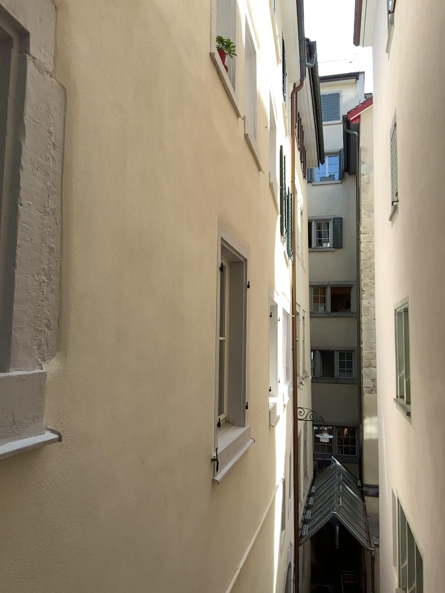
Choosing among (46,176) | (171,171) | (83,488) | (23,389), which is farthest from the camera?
(171,171)

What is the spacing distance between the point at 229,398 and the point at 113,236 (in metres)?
2.99

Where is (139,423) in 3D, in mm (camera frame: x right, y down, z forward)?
(-361, 553, 2117)

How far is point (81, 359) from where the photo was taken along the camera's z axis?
163 cm

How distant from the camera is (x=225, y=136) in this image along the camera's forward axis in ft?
12.1

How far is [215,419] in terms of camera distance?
3.89 meters

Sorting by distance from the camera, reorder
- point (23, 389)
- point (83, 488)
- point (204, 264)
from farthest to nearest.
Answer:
point (204, 264), point (83, 488), point (23, 389)

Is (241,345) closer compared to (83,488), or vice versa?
(83,488)

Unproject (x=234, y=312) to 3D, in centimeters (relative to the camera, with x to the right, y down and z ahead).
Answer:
(10, 17, 469)

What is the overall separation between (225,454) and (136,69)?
278 cm

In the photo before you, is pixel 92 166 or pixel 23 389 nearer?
pixel 23 389

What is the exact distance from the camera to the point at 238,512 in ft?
13.7

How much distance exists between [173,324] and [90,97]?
4.11 ft

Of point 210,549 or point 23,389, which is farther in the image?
point 210,549

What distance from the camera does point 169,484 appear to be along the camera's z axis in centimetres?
250

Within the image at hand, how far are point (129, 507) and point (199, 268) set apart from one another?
1.49 meters

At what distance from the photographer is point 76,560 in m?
1.59

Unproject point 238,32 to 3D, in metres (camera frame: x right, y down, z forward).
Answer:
(0.13, -2.29, 4.31)

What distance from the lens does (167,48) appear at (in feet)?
8.00

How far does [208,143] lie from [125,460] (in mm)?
2103

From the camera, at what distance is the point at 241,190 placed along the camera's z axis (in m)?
4.31

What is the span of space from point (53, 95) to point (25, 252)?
49 centimetres

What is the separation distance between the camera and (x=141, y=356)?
2158 millimetres
